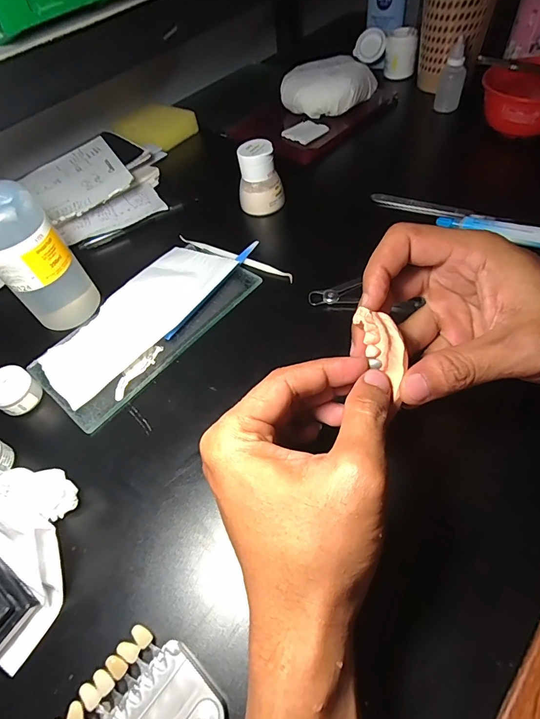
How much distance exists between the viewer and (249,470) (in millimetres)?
163

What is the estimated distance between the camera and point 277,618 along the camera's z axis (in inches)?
5.71

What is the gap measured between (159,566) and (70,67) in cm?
39.8

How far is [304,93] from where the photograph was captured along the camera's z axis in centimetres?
49.4

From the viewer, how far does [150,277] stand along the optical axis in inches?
14.56

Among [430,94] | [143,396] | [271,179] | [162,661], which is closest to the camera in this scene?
[162,661]

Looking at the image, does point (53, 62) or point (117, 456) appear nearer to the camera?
point (117, 456)

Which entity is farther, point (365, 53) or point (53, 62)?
point (365, 53)

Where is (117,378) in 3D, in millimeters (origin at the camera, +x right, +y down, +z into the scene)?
(-124, 16, 312)

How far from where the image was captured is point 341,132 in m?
0.501

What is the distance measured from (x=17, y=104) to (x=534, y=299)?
0.400 meters

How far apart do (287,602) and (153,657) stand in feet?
0.373

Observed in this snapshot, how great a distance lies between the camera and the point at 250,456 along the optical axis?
0.166m

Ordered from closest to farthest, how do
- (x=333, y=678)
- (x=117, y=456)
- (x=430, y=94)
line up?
(x=333, y=678)
(x=117, y=456)
(x=430, y=94)

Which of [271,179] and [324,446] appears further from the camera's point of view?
[271,179]

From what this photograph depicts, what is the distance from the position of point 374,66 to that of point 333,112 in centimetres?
16.7

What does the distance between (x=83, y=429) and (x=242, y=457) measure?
0.182 meters

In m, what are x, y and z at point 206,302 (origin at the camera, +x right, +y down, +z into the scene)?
(-0.059, -0.052, 0.352)

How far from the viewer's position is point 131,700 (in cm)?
19.4

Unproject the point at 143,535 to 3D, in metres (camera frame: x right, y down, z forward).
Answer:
(-0.082, 0.114, 0.246)

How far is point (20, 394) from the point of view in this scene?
11.73 inches

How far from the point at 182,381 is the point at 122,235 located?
0.225 metres

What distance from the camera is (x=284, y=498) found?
0.155 m
